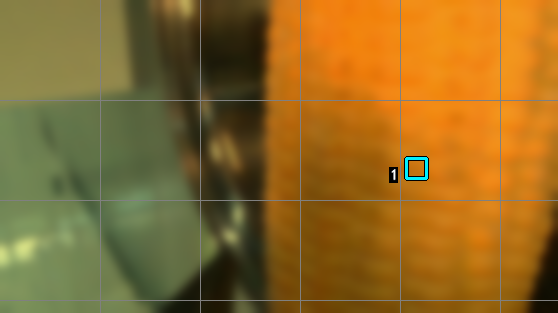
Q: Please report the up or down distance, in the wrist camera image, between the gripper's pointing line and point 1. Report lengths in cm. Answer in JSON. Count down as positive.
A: {"down_cm": -3.4}
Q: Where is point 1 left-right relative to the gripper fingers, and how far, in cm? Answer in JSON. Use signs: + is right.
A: {"right_cm": 0.5}
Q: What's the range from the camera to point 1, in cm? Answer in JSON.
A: {"result_cm": 7.0}
